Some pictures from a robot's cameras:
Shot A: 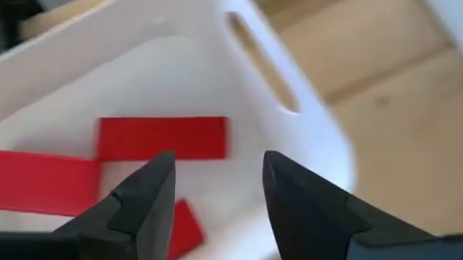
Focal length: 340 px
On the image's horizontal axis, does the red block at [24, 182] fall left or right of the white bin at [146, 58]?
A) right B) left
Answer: B
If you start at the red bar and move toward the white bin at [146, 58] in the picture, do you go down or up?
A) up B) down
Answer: A
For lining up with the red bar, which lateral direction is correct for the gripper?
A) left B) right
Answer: A
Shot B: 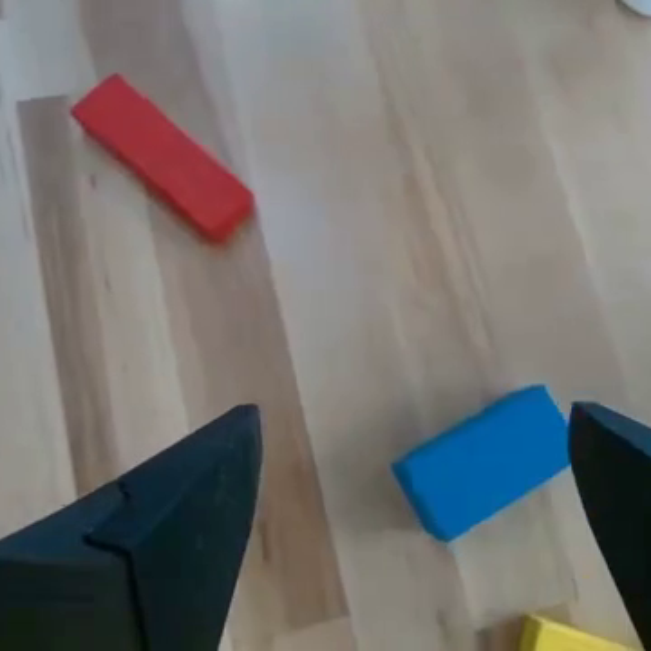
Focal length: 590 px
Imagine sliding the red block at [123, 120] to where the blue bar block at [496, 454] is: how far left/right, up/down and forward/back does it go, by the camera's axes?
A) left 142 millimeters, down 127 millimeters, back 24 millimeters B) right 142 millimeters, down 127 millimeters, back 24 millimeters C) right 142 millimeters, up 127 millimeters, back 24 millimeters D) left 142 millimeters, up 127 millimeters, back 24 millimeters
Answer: B
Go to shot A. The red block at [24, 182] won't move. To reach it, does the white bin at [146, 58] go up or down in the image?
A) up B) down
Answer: B
